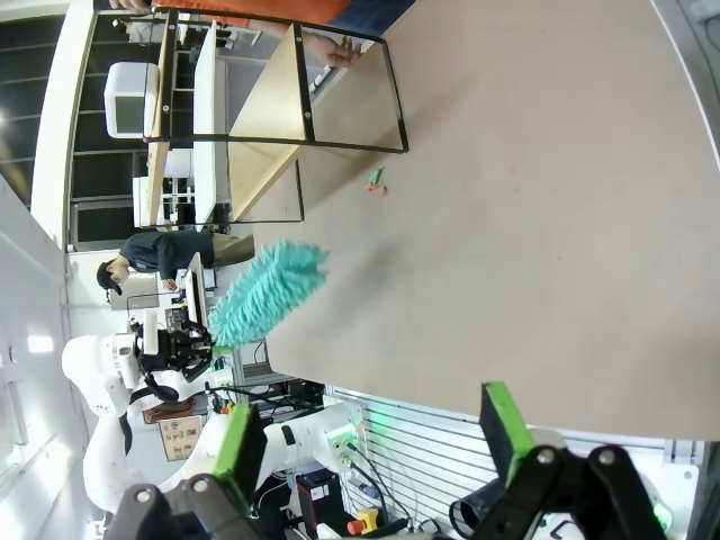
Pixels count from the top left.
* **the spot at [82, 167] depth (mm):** 4598
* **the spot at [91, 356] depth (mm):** 638
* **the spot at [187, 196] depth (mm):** 4545
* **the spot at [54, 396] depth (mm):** 3584
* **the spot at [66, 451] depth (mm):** 3624
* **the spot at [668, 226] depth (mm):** 274
